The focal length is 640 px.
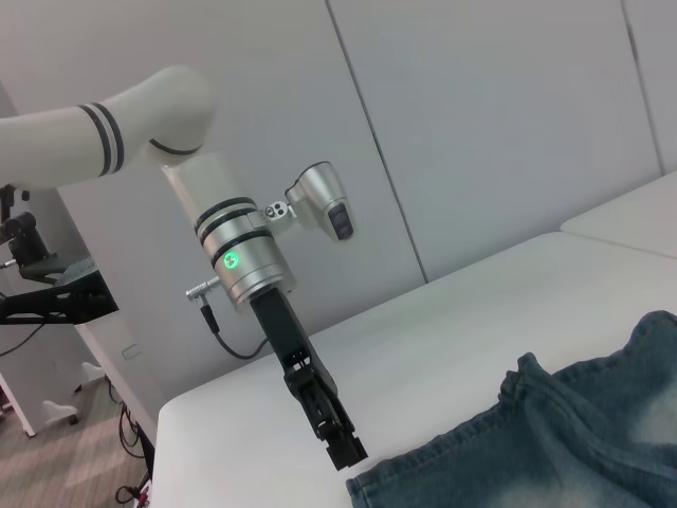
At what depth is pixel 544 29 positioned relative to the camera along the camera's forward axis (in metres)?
0.87

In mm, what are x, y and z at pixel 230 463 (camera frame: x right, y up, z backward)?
(-113, -203, -630)

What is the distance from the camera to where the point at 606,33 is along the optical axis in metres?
0.89

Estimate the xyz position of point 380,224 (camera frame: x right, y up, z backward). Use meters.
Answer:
(0.049, 0.043, -0.892)

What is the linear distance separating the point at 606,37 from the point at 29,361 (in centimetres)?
326.2

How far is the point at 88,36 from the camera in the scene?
758mm

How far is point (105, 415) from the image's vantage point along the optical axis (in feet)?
10.40

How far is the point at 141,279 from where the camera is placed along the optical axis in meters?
0.84

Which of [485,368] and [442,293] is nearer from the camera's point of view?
[485,368]

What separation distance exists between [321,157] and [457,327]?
294 millimetres

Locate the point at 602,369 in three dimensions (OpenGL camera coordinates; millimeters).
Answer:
(205, -91, -516)

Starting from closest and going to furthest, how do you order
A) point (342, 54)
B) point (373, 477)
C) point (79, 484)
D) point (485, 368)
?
point (373, 477) < point (485, 368) < point (342, 54) < point (79, 484)

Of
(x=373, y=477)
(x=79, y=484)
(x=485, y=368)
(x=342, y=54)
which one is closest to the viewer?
(x=373, y=477)

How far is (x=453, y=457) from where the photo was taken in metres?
0.49

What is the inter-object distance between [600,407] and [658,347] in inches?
3.07

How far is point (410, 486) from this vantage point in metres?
0.48

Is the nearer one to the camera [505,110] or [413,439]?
[413,439]

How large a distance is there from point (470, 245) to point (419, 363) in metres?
0.30

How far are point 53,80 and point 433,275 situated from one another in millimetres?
552

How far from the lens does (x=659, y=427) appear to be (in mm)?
446

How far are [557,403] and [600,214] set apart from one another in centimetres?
52.0

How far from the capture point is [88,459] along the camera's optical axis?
8.963 ft

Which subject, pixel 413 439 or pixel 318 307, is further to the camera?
pixel 318 307
